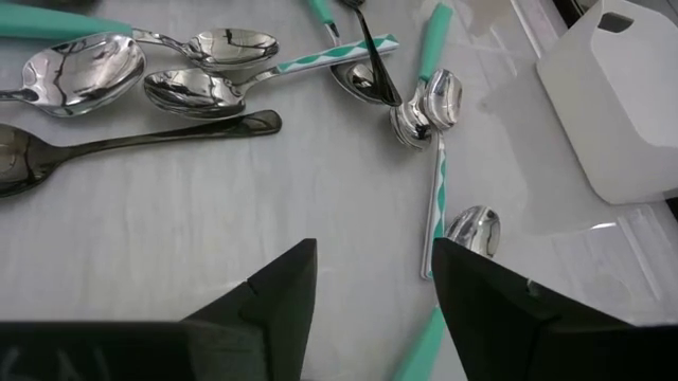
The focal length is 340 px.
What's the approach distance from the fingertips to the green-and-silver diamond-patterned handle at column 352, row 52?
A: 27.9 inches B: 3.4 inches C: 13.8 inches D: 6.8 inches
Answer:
D: 6.8 inches
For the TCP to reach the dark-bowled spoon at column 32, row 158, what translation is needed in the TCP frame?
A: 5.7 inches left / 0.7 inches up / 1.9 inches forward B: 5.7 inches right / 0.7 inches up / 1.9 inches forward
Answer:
A: 5.7 inches left / 0.7 inches up / 1.9 inches forward
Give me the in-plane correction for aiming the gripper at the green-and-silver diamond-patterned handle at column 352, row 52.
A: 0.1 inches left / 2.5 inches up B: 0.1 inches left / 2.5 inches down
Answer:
A: 0.1 inches left / 2.5 inches up
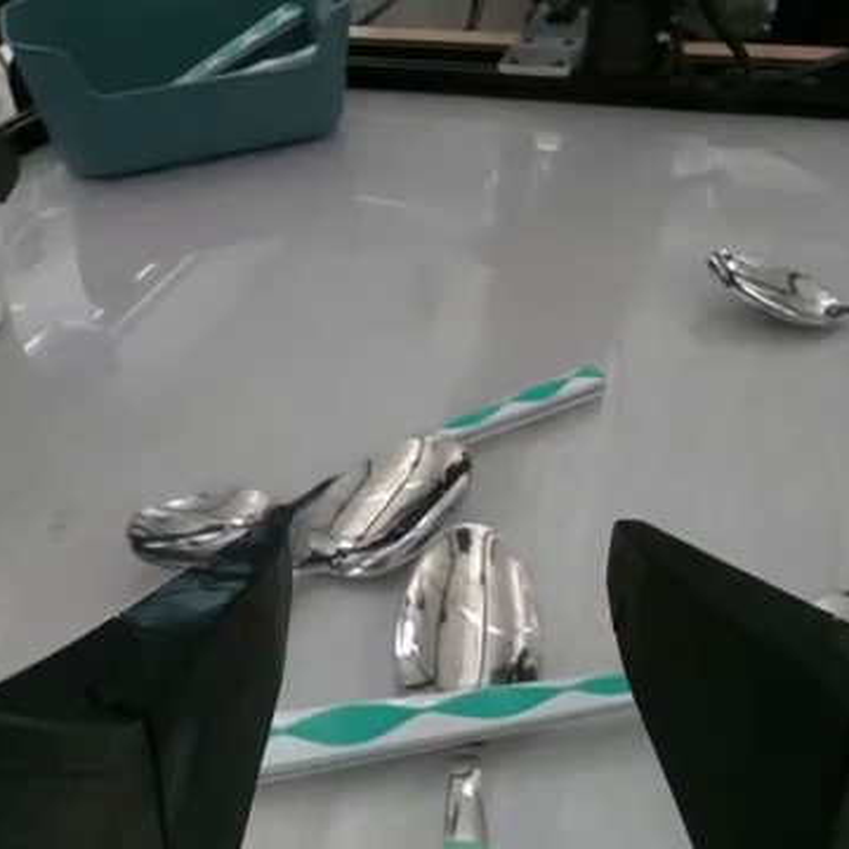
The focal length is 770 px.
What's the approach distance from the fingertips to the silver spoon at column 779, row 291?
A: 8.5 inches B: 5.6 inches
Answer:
A: 8.5 inches
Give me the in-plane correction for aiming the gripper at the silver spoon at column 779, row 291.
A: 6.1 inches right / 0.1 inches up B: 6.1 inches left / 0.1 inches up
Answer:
A: 6.1 inches right / 0.1 inches up
